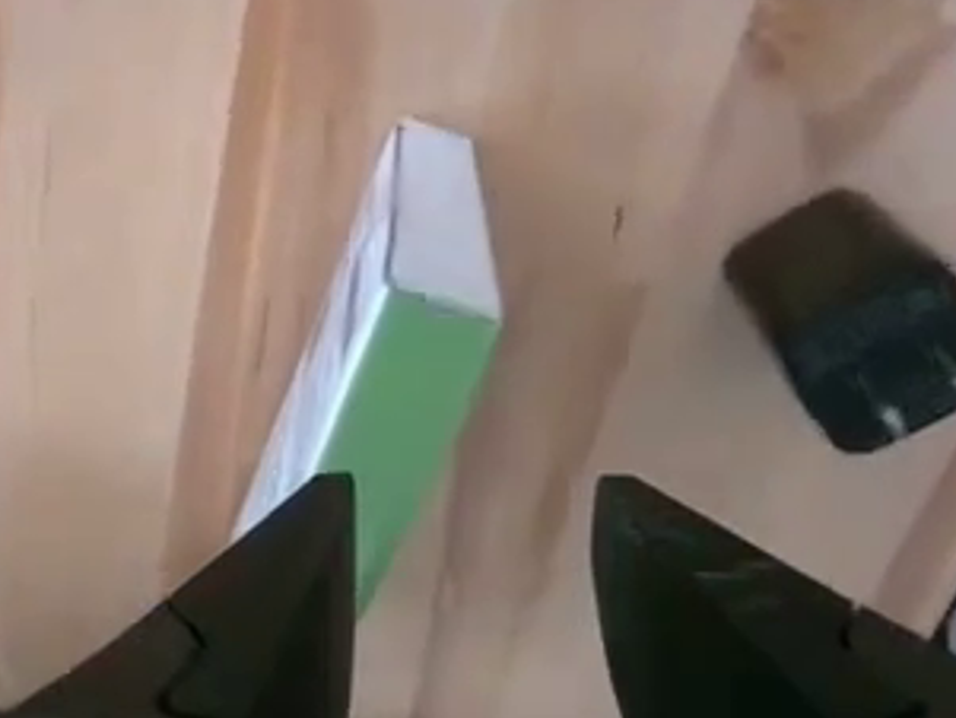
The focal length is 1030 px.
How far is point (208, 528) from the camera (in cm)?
23.9
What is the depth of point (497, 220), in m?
0.204
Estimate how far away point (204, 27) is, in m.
0.189
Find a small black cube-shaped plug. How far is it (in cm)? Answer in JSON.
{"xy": [859, 316], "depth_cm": 16.6}
